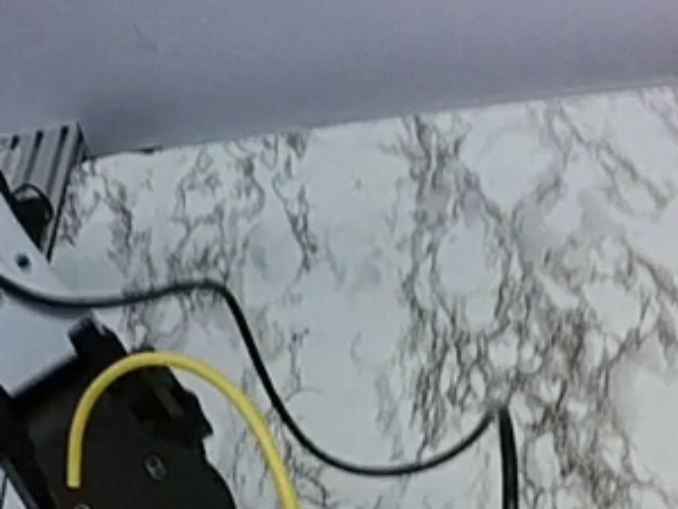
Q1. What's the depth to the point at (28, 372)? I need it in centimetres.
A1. Estimated at 28.9 centimetres.

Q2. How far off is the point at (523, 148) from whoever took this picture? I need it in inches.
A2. About 27.8 inches from the camera.

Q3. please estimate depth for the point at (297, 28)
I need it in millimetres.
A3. The camera is 752 millimetres from the point at (297, 28).

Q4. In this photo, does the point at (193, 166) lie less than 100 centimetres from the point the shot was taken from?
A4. Yes

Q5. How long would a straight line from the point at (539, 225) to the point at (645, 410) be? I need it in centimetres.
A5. Close to 19.1 centimetres.

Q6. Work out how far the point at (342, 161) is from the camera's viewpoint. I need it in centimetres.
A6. About 71.6 centimetres from the camera.

